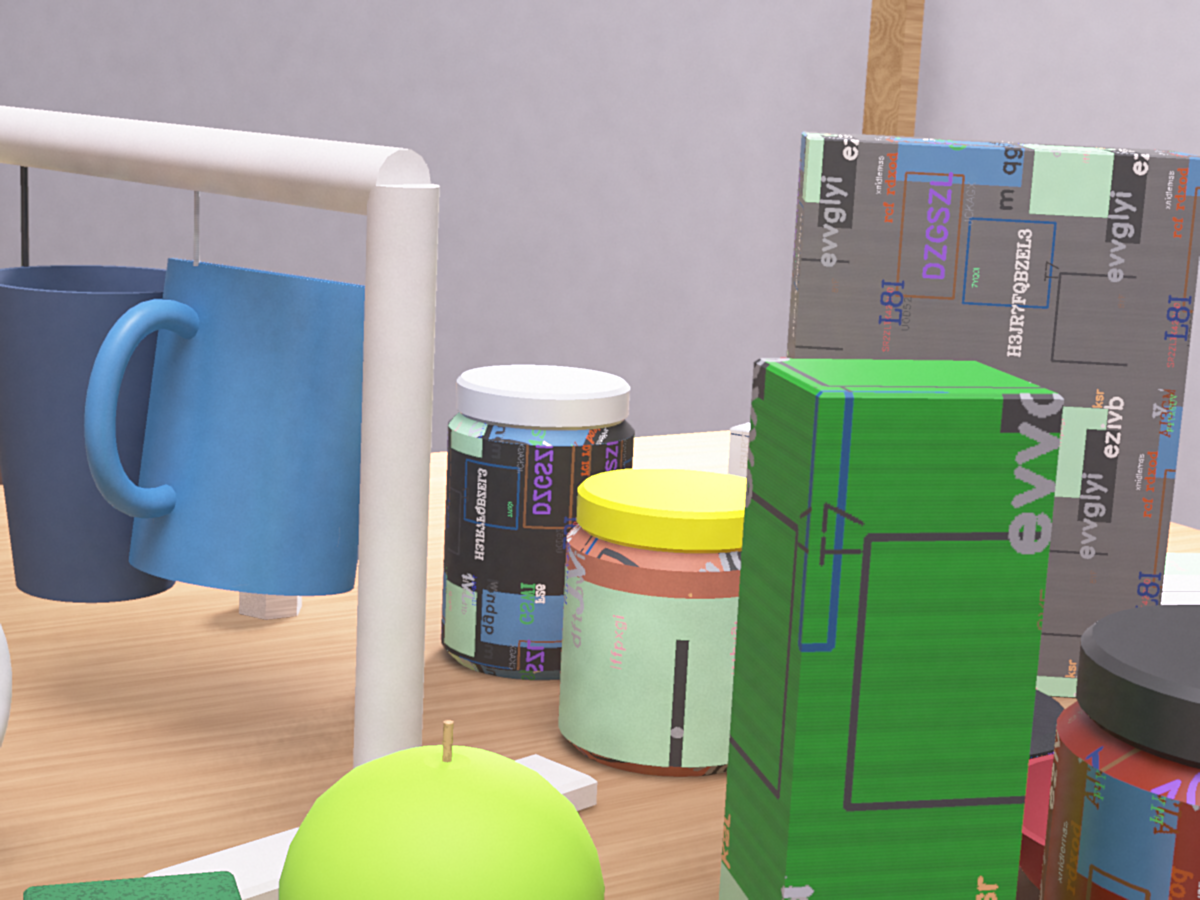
Distance from the jar @ (521, 507) to the mug @ (240, 430)?
Answer: Approx. 6.2 in.
Find the distance between the mug @ (240, 430) and the camera.
Answer: Approx. 25.4 in.
How far away from the viewer does the jar @ (521, 507) sit?
Answer: Approx. 30.4 in.
Give me the depth of the cup @ (49, 433).
Answer: Approx. 26.7 in.
what depth is the spot at (434, 435) at
Answer: Approx. 163.5 in.
